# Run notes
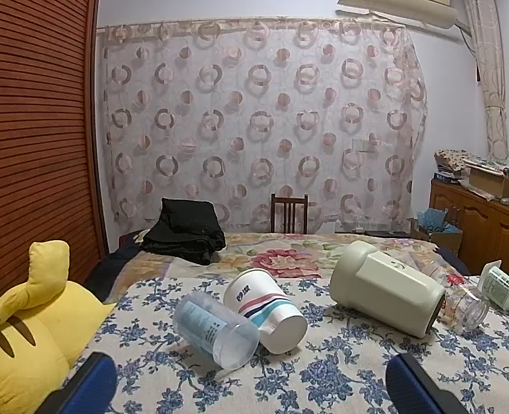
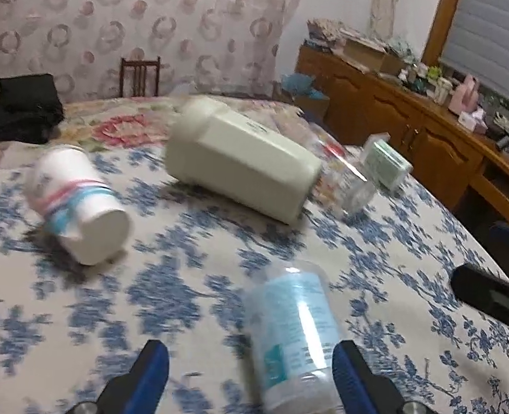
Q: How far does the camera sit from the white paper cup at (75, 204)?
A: 20.5 cm.
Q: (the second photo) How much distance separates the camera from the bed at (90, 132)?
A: 100.4 cm.
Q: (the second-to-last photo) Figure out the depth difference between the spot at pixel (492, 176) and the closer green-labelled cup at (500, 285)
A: 112.1 cm.
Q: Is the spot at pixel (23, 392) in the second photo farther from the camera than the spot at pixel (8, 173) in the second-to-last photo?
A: No.
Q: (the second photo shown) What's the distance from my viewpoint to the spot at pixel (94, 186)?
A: 22.0 cm.
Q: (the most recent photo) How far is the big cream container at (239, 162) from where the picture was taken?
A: 27.7 cm.
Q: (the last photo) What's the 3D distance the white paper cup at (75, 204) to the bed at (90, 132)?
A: 95.1 cm.
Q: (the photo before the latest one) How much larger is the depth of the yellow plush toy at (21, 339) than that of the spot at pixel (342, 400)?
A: 19.7 cm.
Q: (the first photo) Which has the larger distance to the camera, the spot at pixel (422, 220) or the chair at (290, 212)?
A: The chair at (290, 212).
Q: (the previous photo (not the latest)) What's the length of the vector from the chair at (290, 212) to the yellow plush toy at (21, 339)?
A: 192.7 cm.
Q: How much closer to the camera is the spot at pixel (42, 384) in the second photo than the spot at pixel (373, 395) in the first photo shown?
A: 10.8 cm.
